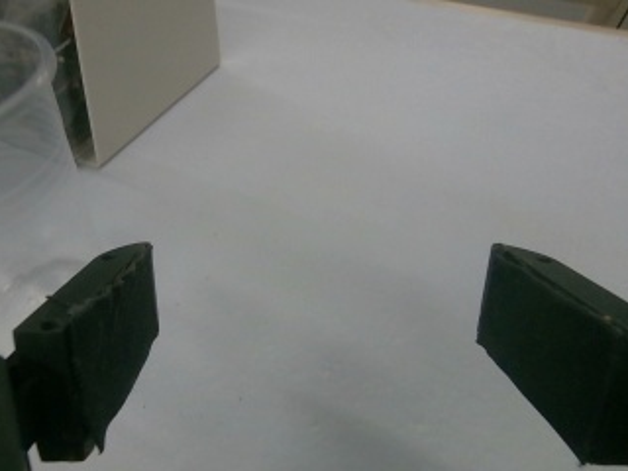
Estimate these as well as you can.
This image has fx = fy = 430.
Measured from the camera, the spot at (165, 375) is 14.4 centimeters away.
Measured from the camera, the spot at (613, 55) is 33.0 centimeters away.
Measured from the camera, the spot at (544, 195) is 22.1 centimeters away.
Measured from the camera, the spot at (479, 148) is 24.4 centimeters away.
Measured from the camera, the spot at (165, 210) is 19.6 centimeters away.
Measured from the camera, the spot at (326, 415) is 14.1 centimeters away.
